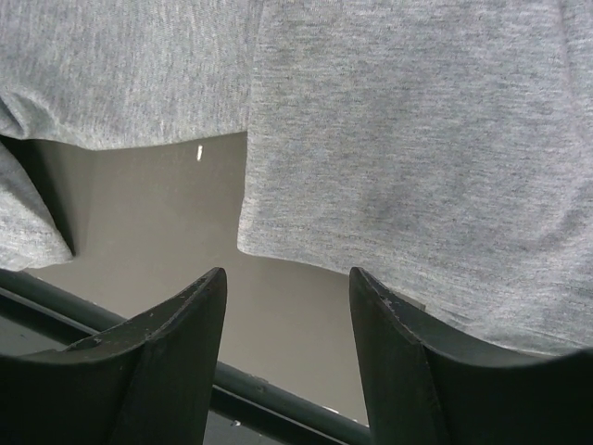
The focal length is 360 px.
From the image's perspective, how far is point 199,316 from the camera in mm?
103

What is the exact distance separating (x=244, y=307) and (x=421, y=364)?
6.01 inches

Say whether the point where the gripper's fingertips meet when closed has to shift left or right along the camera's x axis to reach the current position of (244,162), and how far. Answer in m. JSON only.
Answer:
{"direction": "left", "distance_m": 0.022}

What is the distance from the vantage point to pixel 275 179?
15.7cm

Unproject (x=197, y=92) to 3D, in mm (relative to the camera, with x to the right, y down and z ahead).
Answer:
(-44, -60, 163)

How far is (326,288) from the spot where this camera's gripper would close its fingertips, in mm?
53

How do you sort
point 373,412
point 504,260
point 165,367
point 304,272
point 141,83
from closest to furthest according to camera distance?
point 165,367, point 373,412, point 504,260, point 141,83, point 304,272

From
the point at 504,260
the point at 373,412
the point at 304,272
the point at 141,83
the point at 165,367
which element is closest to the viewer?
the point at 165,367

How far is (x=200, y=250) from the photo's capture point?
0.658ft

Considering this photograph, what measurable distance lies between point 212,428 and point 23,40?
246 millimetres

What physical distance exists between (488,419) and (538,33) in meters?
0.121

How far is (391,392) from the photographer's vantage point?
0.087m

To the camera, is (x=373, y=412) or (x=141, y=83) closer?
(x=373, y=412)

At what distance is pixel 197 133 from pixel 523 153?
0.441 ft

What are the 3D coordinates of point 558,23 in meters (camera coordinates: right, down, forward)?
(0.085, -0.065, 0.116)

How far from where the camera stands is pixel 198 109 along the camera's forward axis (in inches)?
6.47

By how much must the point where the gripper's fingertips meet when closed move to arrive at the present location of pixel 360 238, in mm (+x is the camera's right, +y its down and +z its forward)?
(33, -14, 17)

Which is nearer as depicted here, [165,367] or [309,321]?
[165,367]

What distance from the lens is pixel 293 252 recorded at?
0.177 metres

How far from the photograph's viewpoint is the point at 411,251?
15.9cm

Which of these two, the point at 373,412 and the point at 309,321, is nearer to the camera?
the point at 373,412

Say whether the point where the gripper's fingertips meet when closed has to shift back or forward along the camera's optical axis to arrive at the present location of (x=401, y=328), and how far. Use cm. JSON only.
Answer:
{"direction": "back", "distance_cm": 6.3}

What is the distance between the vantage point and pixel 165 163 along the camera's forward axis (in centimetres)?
18.6

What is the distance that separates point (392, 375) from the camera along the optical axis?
86 mm

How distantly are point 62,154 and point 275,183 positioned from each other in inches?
4.88

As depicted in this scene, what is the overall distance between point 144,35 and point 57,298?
176mm

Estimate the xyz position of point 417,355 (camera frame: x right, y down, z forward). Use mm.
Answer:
(23, 25, 70)
